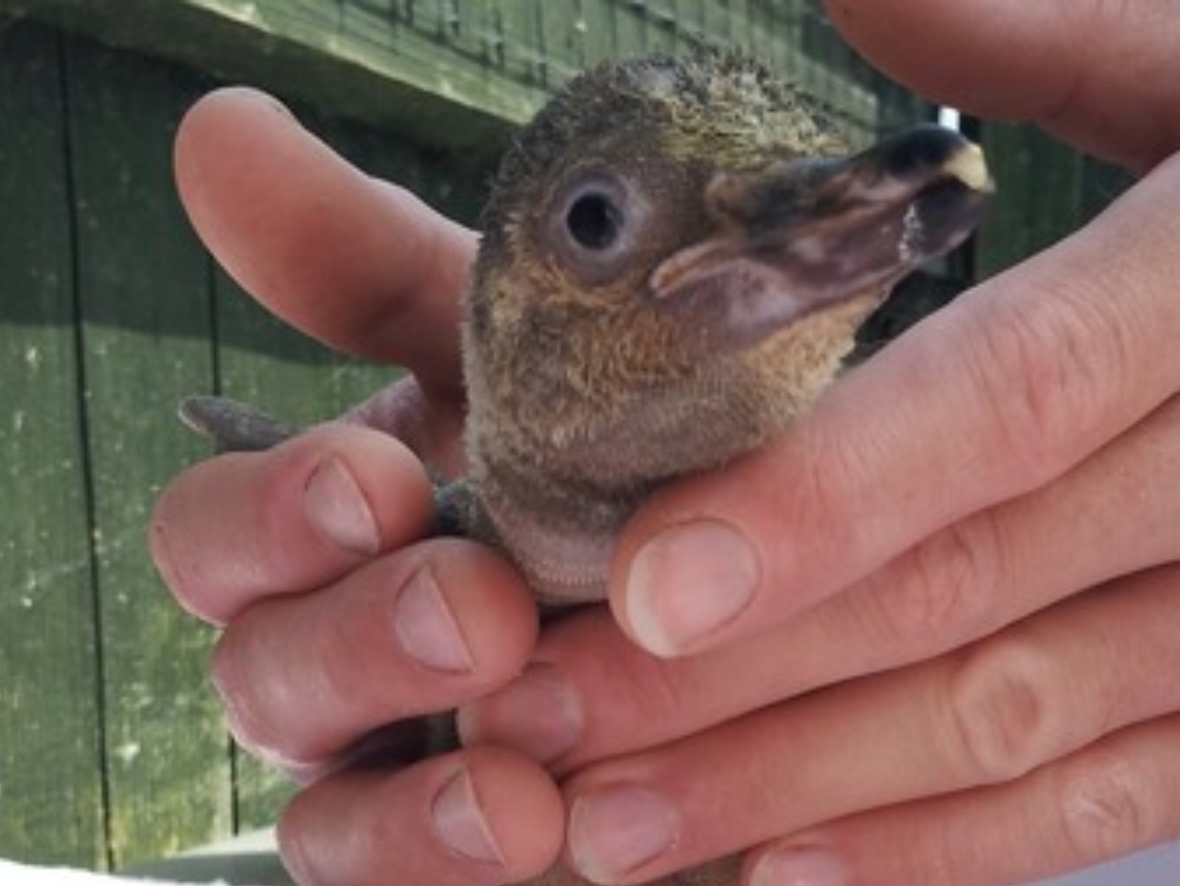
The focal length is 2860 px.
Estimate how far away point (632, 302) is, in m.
0.297
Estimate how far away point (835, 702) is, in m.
0.336
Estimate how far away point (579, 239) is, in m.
0.300
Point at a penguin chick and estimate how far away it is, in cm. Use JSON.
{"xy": [670, 288], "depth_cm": 29.1}
